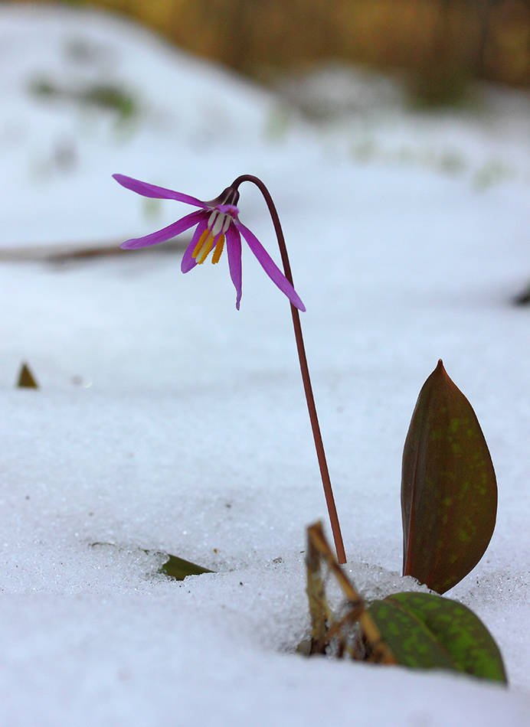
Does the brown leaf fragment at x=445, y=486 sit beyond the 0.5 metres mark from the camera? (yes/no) no
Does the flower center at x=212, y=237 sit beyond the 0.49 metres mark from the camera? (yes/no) no
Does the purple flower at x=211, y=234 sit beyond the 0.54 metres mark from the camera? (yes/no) no
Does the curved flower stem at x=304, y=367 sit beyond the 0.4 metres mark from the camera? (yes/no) no
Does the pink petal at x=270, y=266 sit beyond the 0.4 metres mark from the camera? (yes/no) no
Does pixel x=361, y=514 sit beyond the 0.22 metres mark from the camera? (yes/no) yes
